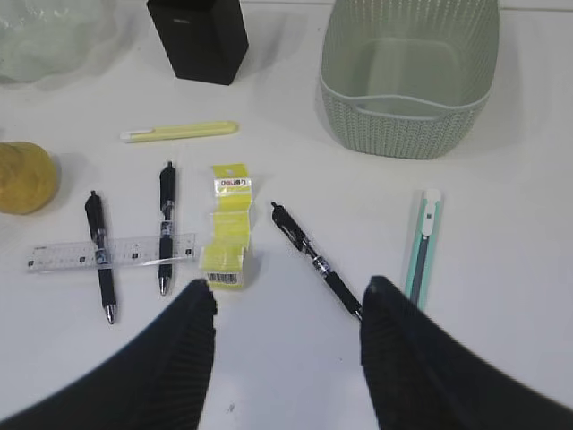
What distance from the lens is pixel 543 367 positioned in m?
0.333

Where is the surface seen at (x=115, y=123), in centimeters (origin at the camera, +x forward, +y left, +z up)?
(51.5, 20.0, 8.7)

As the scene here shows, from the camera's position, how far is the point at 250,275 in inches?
15.63

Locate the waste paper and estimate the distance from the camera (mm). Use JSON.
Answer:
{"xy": [228, 228], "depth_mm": 418}

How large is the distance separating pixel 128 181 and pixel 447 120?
0.321 meters

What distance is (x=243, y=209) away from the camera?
0.422 meters

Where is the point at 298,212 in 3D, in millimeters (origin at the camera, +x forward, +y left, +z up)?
(425, -10, -14)

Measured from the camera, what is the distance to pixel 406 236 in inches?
15.73

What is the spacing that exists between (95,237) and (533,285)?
0.393 m

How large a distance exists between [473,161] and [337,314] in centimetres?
20.3

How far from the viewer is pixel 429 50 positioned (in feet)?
1.692

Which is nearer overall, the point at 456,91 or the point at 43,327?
the point at 43,327

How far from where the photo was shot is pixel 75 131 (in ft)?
1.689

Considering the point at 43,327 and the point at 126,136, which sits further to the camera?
the point at 126,136

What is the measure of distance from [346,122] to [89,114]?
0.317 m

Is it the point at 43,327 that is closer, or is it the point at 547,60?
the point at 43,327

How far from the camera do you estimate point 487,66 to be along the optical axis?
0.414 meters

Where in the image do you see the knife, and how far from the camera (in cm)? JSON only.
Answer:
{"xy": [423, 243], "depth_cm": 38.6}

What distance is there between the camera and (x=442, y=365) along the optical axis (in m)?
0.076
